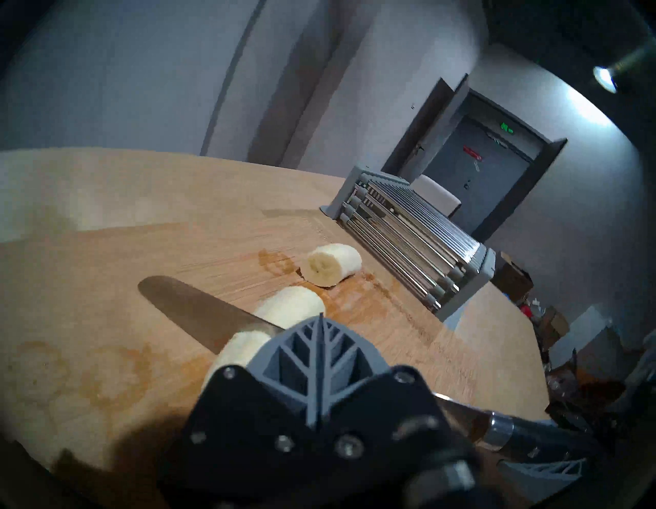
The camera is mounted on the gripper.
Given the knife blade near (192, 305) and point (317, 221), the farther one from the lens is point (317, 221).
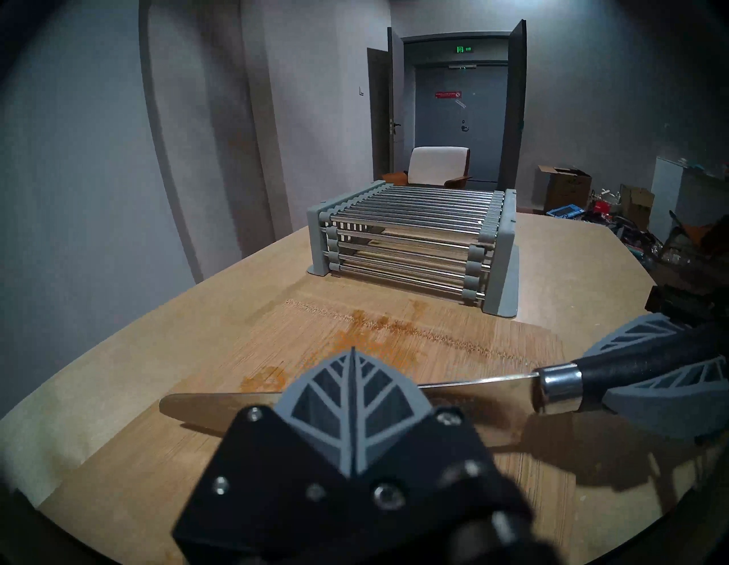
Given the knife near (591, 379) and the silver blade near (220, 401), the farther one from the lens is the silver blade.
